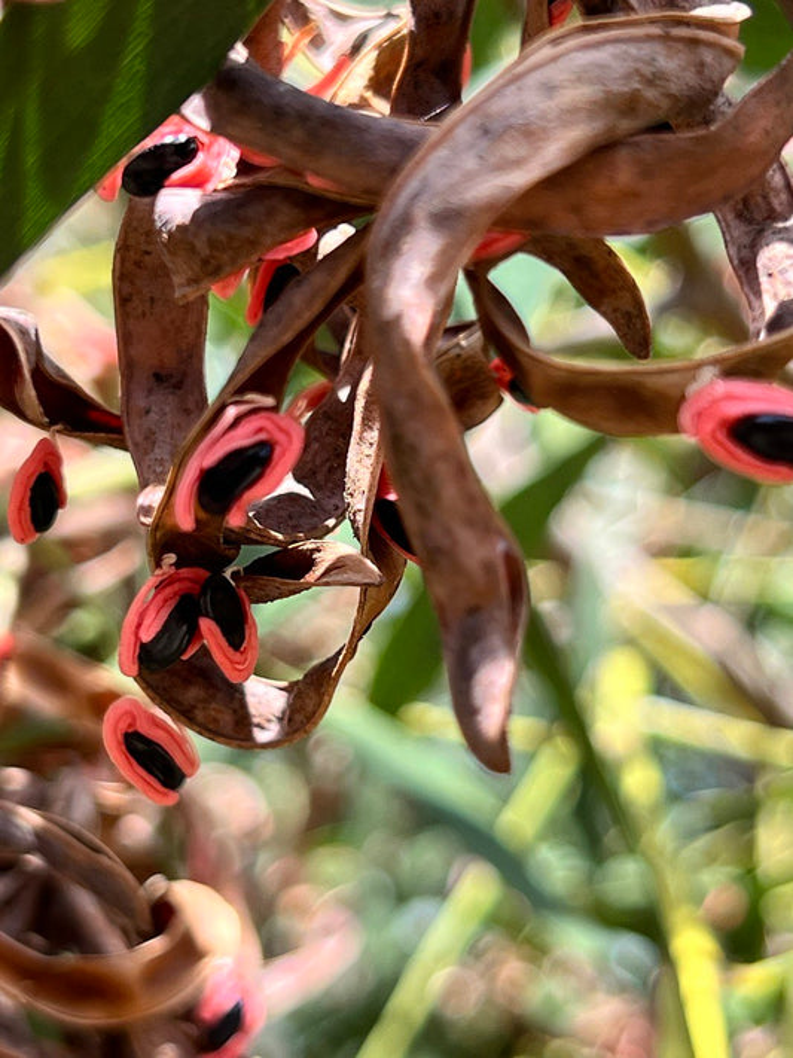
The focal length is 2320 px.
distance from camera to the seed inside red ring located at x=153, y=759:
20.3 cm
true length of the seed attached to pod located at x=173, y=161:
1.2 cm
